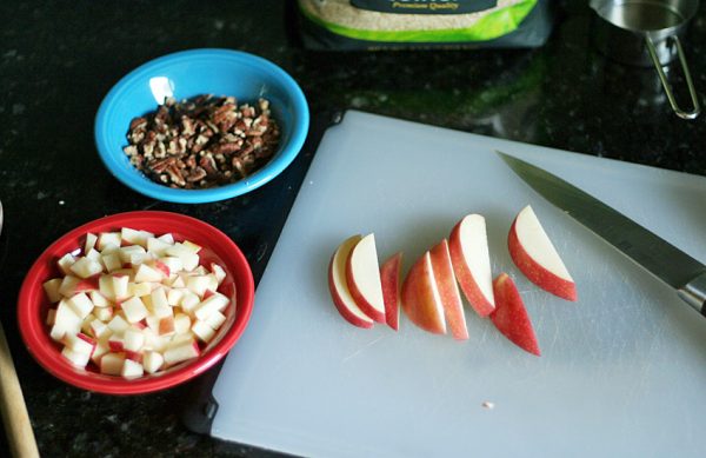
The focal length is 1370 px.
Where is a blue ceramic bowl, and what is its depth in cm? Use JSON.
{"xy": [191, 85], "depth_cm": 95.4}
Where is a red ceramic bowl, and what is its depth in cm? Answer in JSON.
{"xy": [157, 226], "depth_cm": 85.1}
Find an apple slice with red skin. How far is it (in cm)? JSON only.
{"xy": [448, 291], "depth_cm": 83.6}
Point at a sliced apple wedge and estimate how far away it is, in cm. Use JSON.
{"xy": [473, 263], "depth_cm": 85.0}
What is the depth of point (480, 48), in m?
1.017
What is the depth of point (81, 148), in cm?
95.1
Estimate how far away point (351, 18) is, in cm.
98.0
